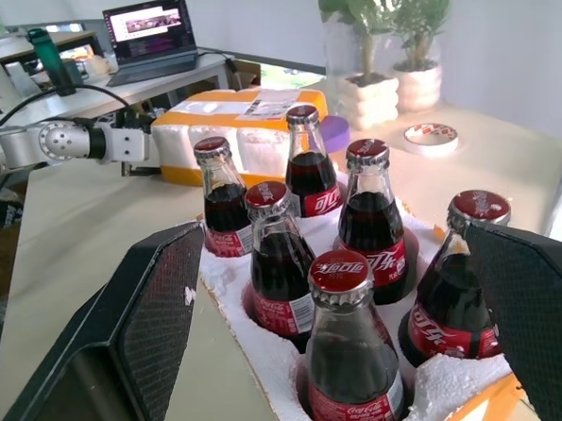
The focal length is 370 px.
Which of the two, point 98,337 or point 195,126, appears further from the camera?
point 195,126

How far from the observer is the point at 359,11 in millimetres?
565

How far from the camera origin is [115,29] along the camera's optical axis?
1533 millimetres

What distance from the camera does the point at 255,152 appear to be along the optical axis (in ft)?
1.634

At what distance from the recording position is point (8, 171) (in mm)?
459

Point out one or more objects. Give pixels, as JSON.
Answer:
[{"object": "laptop", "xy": [153, 31]}]

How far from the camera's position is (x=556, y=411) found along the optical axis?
66mm

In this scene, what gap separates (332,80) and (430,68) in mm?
190

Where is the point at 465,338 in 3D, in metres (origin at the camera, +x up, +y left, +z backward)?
(-0.068, -0.098, -0.197)

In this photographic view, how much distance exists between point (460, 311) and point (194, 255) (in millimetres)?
161

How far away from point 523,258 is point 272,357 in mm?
169

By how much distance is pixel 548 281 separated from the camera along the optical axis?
68 mm

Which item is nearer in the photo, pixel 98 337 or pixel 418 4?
pixel 98 337

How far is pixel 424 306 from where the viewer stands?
0.209m

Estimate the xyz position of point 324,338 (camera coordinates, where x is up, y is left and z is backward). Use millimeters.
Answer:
(-58, -20, -169)

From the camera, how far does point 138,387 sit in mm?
63

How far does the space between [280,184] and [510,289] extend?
0.515 feet

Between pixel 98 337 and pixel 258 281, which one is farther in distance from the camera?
pixel 258 281
